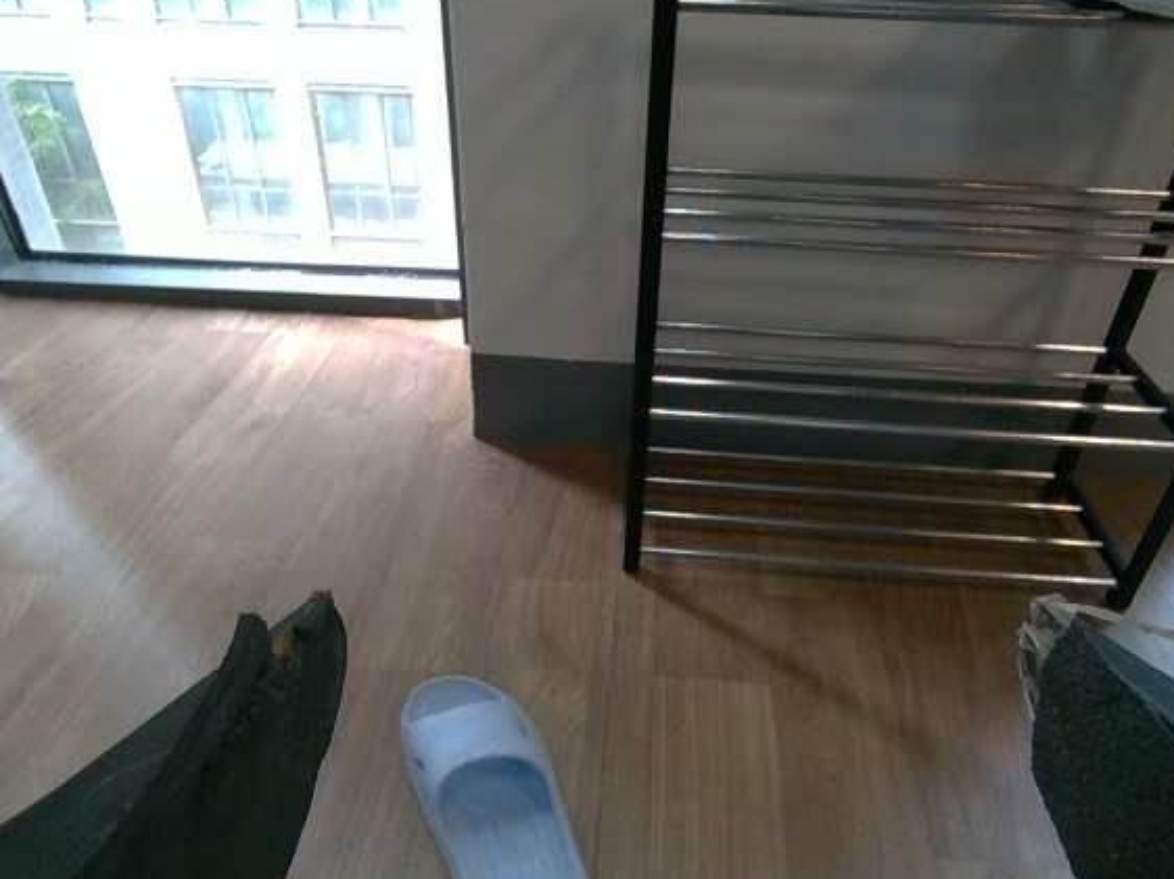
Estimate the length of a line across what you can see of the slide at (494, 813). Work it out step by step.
Actual size ≈ 9.4 cm
Edges: (434, 833), (559, 792)
Apparent size = √((559 − 434)² + (833 − 792)²) = 132 px
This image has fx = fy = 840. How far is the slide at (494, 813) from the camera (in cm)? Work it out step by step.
Depth = focal length × actual size ÷ apparent size = 840 × 9.4 ÷ 132 = 59.8 cm
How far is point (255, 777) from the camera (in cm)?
7.8
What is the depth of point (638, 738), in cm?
67.4
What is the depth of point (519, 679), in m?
0.715
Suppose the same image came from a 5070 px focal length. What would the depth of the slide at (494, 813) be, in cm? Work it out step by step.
Depth = focal length × actual size ÷ apparent size = 5070 × 9.4 ÷ 132 = 361.0 cm
